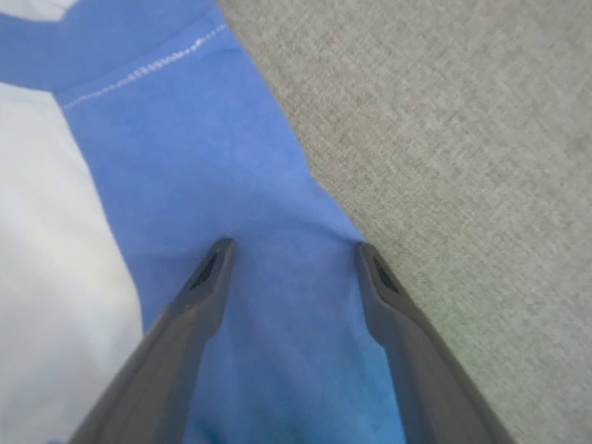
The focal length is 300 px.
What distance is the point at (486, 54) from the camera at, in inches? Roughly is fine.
approximately 4 in

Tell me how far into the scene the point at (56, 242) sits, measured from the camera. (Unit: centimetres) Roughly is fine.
approximately 8 cm

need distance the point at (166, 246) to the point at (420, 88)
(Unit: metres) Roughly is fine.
approximately 0.09 m

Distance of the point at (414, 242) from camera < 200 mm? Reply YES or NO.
YES

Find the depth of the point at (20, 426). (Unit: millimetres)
approximately 90 mm

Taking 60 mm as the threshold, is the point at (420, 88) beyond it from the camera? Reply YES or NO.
YES

